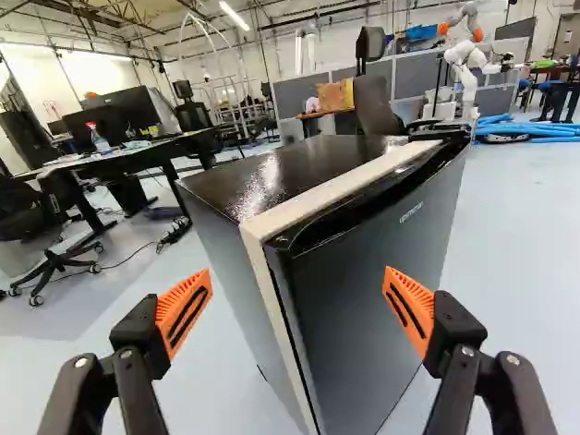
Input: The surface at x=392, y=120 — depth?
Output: 1.6 m.
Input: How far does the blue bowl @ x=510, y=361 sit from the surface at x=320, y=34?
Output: Not in frame.
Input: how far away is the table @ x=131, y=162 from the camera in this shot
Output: 1.6 m.
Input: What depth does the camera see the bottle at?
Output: 1.9 m.
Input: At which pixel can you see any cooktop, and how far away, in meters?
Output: Not found.
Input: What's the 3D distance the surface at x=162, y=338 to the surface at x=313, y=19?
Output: 8.5 m.
